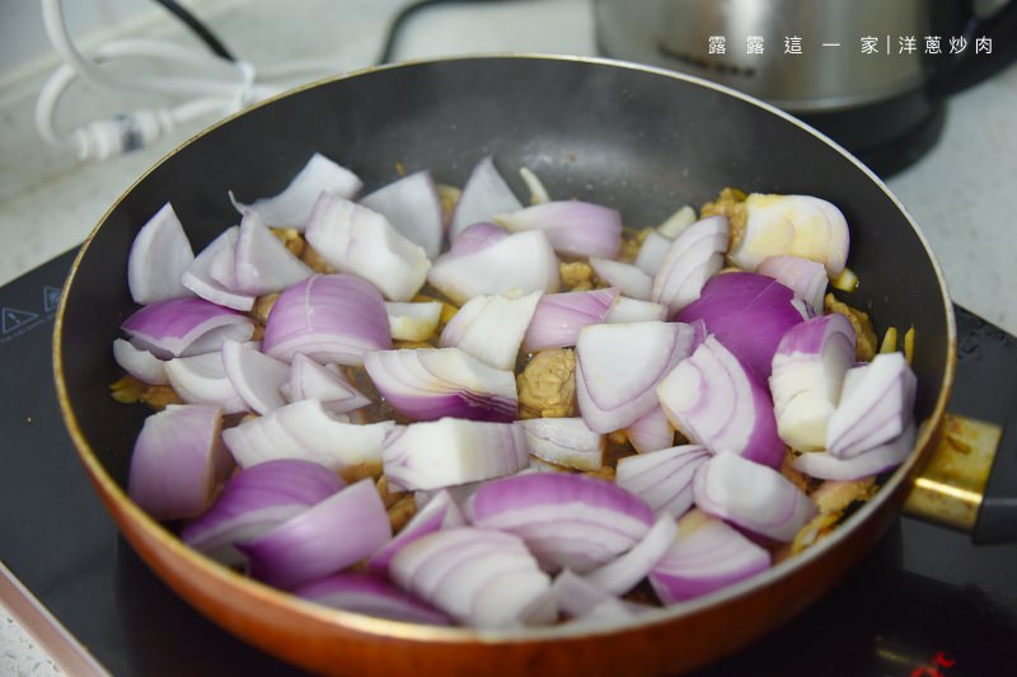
From this vantage point, how far off is the cooked meat piece at pixel column 842, row 494, in cm? Leave out the unit. -> 42.6
the depth at the chopped onion piece at pixel column 563, row 517, in cm? Leave out the unit. -> 39.7
Distance of the cooked meat piece at pixel column 842, row 494 relative to the browned meat chunk at pixel column 548, row 385, in cm? Leave out the unit. -> 9.7
For the log: distance between the chopped onion piece at pixel column 563, row 517 and the point at column 165, row 389, in cm? Leave out the unit. -> 14.7
Say how far the point at column 926, row 206 is from the point at column 793, row 31. I need it in cm. Leave out the unit. -> 9.5
What's the camera's distance to the browned meat chunk at pixel column 548, row 385, in cm? Leave out the unit. -> 47.0
Give me the depth of the point at column 926, row 206. I need it in cm. Leave out the unit. -> 57.8
Which is closest to the camera between the point at column 22, row 516 and the point at column 793, row 31? -> point at column 22, row 516
